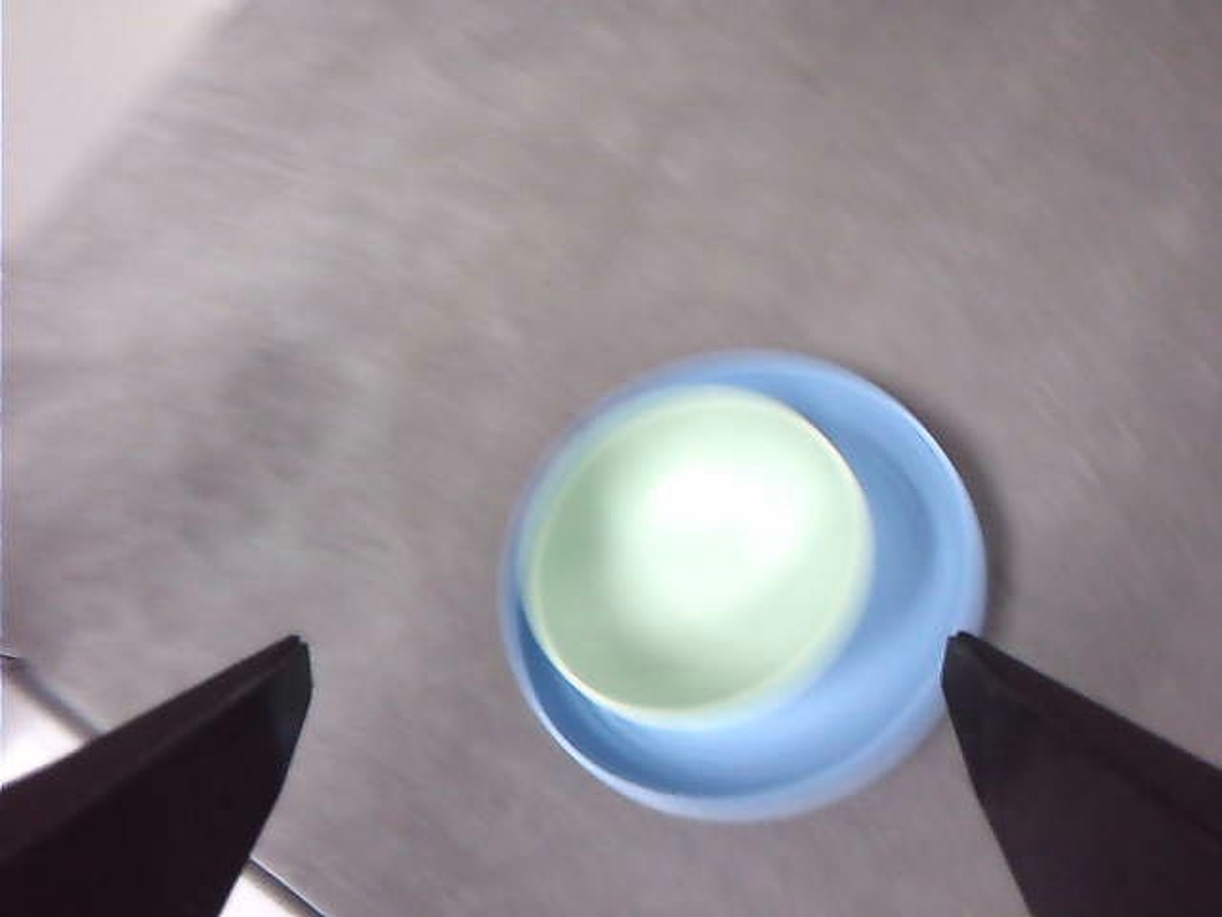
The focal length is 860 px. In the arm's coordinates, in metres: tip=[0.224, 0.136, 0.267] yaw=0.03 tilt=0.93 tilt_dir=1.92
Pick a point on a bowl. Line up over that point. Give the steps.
Bowl: pixel (697, 547)
Spot straight below the gripper: (872, 828)
Offset right in the image ~ -0.061 m
Offset up in the image ~ 0.116 m
Image right, in the arm's axes = (cos(yaw), sin(yaw)) = (cos(0.03), sin(0.03)) = (1.000, 0.030)
Image up, in the arm's axes = (-sin(yaw), cos(yaw)) = (-0.030, 1.000)
Move = offset right * image right + offset up * image up = -0.061 * (1.000, 0.030) + 0.116 * (-0.030, 1.000) = (-0.064, 0.114) m
Target = tip + move = (0.224, 0.136) + (-0.064, 0.114) = (0.160, 0.250) m
Length of the move = sqrt((-0.064)**2 + 0.114**2) = 0.131 m
Lined up to begin with (within 0.02 m)? 0.131 >= 0.02, so no
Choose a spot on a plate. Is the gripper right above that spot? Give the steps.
Plate: pixel (917, 652)
Spot straight below the gripper: (872, 828)
Offset right in the image ~ 0.026 m
Offset up in the image ~ 0.062 m
Image right, in the arm's axes = (cos(yaw), sin(yaw)) = (cos(0.03), sin(0.03)) = (1.000, 0.030)
Image up, in the arm's axes = (-sin(yaw), cos(yaw)) = (-0.030, 1.000)
Move = offset right * image right + offset up * image up = 0.026 * (1.000, 0.030) + 0.062 * (-0.030, 1.000) = (0.024, 0.063) m
Target = tip + move = (0.224, 0.136) + (0.024, 0.063) = (0.248, 0.199) m
Length of the move = sqrt(0.024**2 + 0.063**2) = 0.067 m
Lined up (within 0.02 m)? 0.067 >= 0.02, so no
